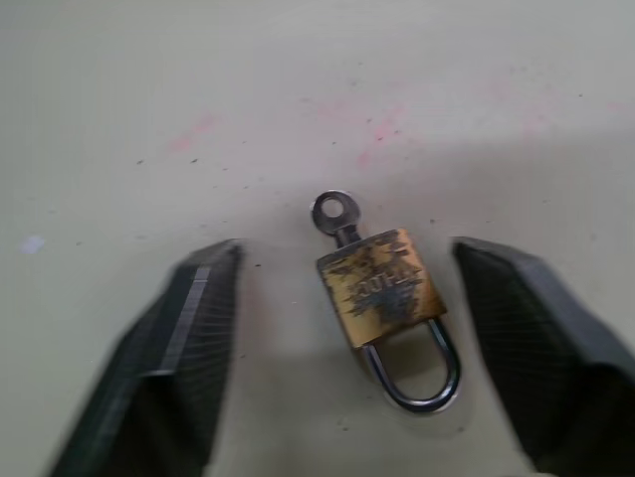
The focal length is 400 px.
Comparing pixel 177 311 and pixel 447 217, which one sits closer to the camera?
pixel 177 311

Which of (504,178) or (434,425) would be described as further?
(504,178)

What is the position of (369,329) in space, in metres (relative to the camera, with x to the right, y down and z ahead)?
(0.012, 0.020, 0.089)

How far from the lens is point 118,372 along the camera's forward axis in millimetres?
60

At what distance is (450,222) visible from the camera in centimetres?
11.5

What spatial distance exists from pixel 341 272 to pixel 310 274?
0.016m

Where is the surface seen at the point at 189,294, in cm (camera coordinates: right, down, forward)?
(-2.3, 1.0, 7.1)

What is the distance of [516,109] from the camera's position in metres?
0.131

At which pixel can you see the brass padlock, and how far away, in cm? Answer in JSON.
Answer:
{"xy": [383, 288], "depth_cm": 9.2}

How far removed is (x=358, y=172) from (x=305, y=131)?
0.022m

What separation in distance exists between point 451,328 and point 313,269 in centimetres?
3.9

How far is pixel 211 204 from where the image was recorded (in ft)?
0.380

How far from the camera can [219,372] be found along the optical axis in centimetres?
7.6

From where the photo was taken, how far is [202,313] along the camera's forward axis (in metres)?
0.070

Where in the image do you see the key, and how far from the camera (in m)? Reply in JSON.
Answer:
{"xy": [333, 211], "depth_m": 0.115}

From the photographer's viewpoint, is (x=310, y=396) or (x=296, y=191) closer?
(x=310, y=396)

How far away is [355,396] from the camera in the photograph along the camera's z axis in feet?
0.313

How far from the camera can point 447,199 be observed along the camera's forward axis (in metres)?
0.118
